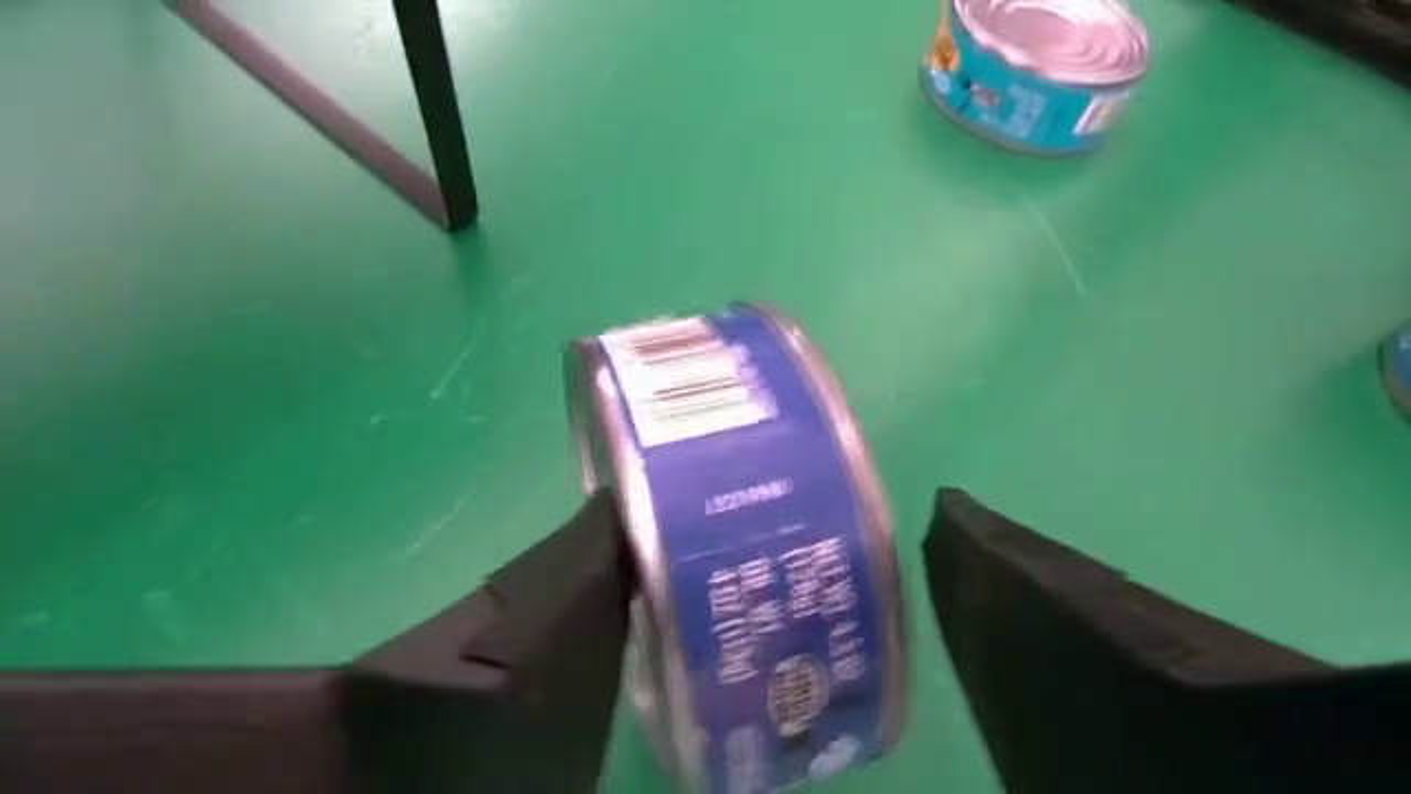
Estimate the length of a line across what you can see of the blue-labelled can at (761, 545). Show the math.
Actual size: about 3.4 cm
Edge pixels: (640, 571), (888, 519)
Size in the image = sqrt((888 - 640)^2 + (571 - 519)^2) = 253 px
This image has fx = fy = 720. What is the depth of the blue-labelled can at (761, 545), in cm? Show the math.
Depth = focal length * actual size / size in the image = 720 * 3.4 / 253 = 9.7 cm
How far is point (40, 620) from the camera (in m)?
0.149
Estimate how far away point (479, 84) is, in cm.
26.6
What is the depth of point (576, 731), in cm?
7.5
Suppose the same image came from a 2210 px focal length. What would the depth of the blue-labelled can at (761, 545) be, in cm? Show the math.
Depth = focal length * actual size / size in the image = 2210 * 3.4 / 253 = 29.7 cm
